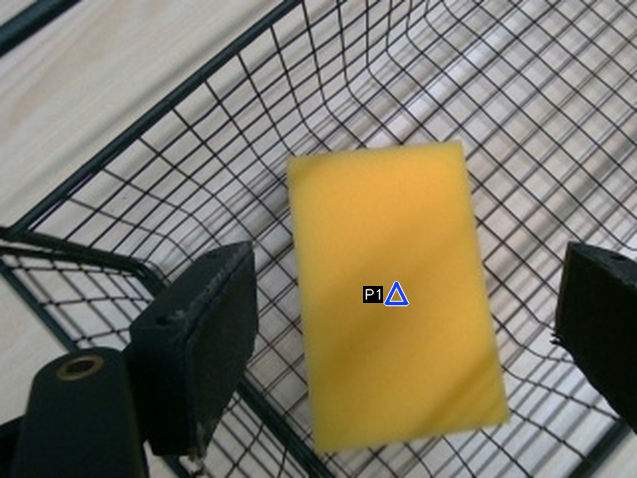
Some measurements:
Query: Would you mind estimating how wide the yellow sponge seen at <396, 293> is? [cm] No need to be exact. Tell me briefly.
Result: Somewhere near 7 cm.
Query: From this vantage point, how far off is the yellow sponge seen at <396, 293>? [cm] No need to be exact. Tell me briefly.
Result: Close to 16 cm.
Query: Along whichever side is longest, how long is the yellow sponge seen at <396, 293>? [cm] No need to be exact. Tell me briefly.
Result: Around 10 cm, longest side.
